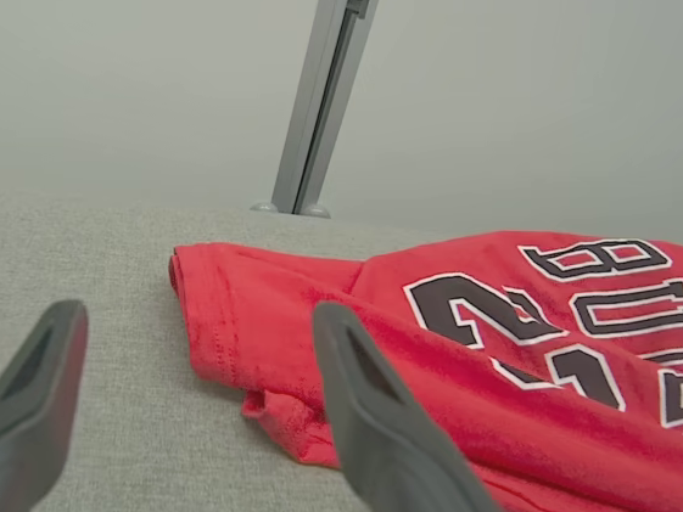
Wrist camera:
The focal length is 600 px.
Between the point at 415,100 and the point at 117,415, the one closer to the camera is the point at 117,415.
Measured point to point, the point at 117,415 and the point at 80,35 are 54 centimeters apart.
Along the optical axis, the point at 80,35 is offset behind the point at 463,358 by 33 centimeters.
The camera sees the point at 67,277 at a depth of 30 centimeters.
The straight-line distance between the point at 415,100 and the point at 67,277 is 55 centimeters.
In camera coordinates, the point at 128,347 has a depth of 26 centimeters.
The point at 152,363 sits 26 centimeters from the camera.
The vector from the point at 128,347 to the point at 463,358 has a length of 16 centimeters.
